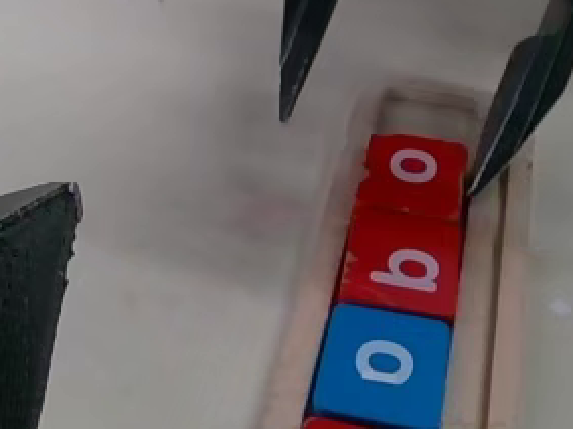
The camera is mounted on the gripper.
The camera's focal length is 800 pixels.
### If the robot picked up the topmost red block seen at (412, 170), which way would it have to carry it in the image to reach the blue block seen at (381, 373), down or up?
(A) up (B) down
B

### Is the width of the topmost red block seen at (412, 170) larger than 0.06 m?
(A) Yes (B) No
B

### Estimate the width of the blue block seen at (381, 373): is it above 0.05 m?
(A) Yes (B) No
B

